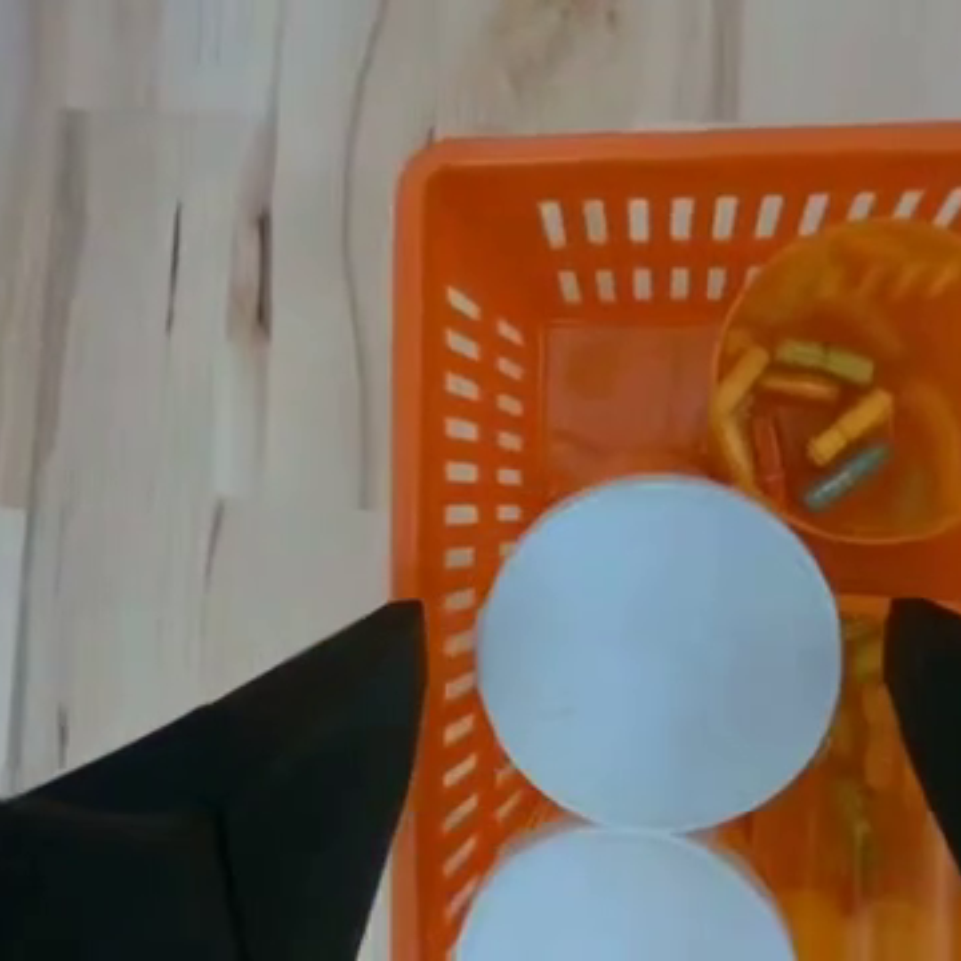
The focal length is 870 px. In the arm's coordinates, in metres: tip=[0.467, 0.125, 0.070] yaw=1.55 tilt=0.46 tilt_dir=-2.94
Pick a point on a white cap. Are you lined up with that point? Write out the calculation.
White cap: at (660, 623)
Where the gripper would land: (665, 638)
Error right in the image ≈ -0.001 m
Error up in the image ≈ 0.002 m
Image right, in the arm's axes = (cos(yaw), sin(yaw)) = (cos(1.55), sin(1.55)) = (0.021, 1.000)
Image up, in the arm's axes = (-sin(yaw), cos(yaw)) = (-1.000, 0.021)
Move = error right · image right + error up · image up = -0.001 · (0.021, 1.000) + 0.002 · (-1.000, 0.021) = (-0.002, -0.001) m
Target = tip + move = (0.467, 0.125) + (-0.002, -0.001) = (0.465, 0.124) m
Distance to move = √((-0.002)² + (-0.001)²) = 0.002 m
Lined up (within 0.02 m)? 0.002 < 0.02, so yes
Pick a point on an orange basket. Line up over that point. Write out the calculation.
Orange basket: at (583, 241)
Where the gripper would land: (665, 638)
Error right in the image ≈ -0.013 m
Error up in the image ≈ 0.063 m
Image right, in the arm's axes = (cos(yaw), sin(yaw)) = (cos(1.55), sin(1.55)) = (0.021, 1.000)
Image up, in the arm's axes = (-sin(yaw), cos(yaw)) = (-1.000, 0.021)
Move = error right · image right + error up · image up = -0.013 · (0.021, 1.000) + 0.063 · (-1.000, 0.021) = (-0.063, -0.012) m
Target = tip + move = (0.467, 0.125) + (-0.063, -0.012) = (0.404, 0.113) m
Distance to move = √((-0.063)² + (-0.012)²) = 0.064 m
Lined up before the move (within 0.02 m)? 0.064 ≥ 0.02, so no
